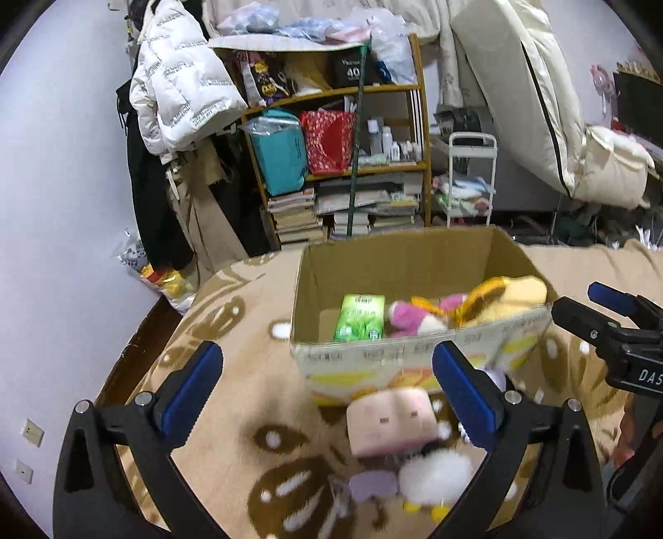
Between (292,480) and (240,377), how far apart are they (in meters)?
0.144

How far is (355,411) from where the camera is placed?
0.200 m

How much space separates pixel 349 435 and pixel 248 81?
102.5cm

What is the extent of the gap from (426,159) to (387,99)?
353 millimetres

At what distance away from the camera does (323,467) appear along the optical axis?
0.188 meters

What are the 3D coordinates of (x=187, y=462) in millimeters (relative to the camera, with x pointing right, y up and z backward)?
(-156, -214, -190)

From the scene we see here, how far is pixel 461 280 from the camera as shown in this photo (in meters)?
0.313

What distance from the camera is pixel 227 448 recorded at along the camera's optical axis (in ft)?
0.680

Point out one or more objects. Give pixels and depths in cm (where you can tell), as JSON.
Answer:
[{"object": "leaning mattress", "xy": [518, 91]}, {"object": "white fluffy plush", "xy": [435, 477], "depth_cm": 13.5}, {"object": "yellow dog plush", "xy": [510, 297], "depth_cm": 18.2}, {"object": "floor", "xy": [137, 344], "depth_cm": 88.9}, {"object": "white trolley", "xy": [473, 183], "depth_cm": 85.5}, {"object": "open cardboard box", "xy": [398, 265], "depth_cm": 30.1}]

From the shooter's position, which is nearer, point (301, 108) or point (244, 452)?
point (244, 452)

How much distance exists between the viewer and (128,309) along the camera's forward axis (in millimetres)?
862

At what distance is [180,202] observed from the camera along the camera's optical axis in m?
0.828

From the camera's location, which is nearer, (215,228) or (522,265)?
(522,265)

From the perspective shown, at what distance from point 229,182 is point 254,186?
11.4 centimetres

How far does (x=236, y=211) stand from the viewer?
1.038 meters

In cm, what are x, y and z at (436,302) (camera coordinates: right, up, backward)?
(14.9, -4.4, -32.8)

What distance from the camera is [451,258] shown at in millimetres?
294

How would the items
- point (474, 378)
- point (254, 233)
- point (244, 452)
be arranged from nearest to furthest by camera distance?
point (474, 378) < point (244, 452) < point (254, 233)
